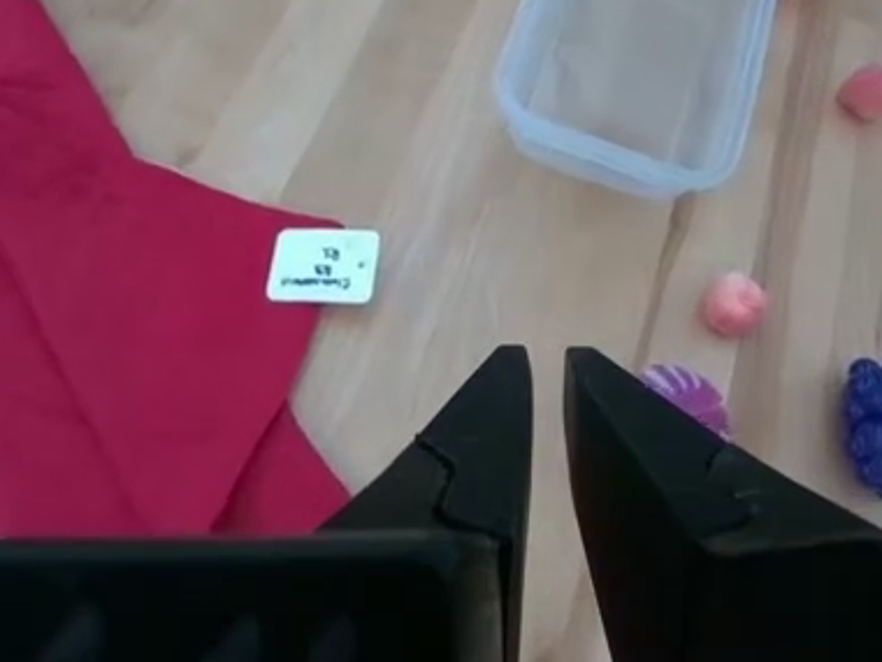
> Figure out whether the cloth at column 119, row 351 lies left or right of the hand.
Left
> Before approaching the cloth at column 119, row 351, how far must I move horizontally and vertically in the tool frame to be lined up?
Left by 6.5 inches, then down by 3.6 inches
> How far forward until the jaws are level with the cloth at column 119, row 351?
~7.3 inches
